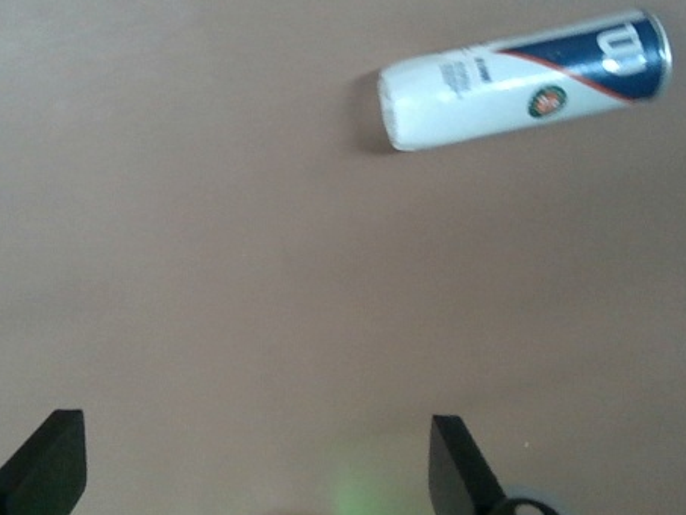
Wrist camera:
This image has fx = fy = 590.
- What is the Euclidean distance from the gripper fingertips to the can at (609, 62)?
- 16.3 inches
